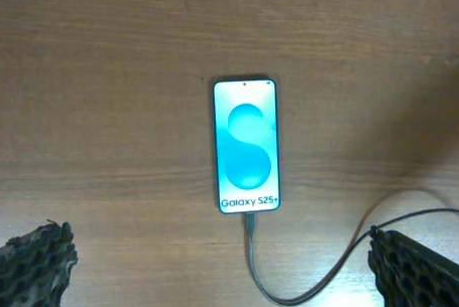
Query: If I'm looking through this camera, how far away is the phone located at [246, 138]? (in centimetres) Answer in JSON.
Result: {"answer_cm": 38.9}
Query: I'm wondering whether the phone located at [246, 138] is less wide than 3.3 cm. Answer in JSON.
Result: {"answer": false}
